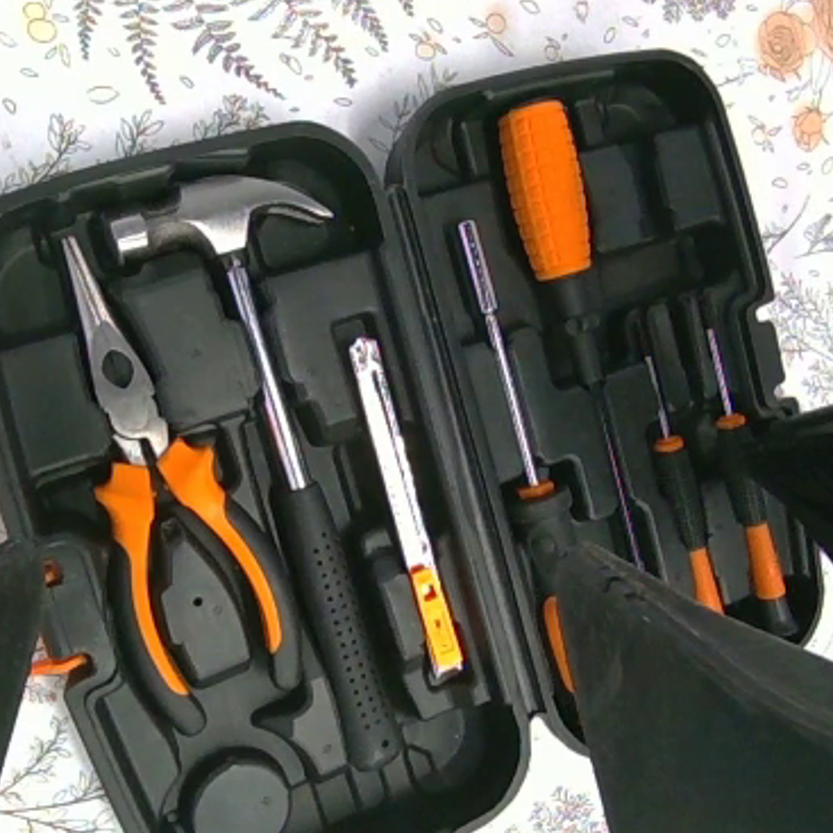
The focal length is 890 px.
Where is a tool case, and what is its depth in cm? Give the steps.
Position in the image: (375, 273)
Edge pixels: (310, 126), (501, 806)
Apparent size = sqrt((501 - 310)^2 + (806 - 126)^2) = 706 px
True size ≈ 24.6 cm
Depth = focal length * true size / apparent size = 890 * 24.6 / 706 = 31.0 cm
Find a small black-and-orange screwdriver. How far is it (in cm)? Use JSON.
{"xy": [679, 484], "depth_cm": 34.8}
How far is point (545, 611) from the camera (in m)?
0.33
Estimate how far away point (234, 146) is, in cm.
27.5
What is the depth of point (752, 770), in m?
0.09
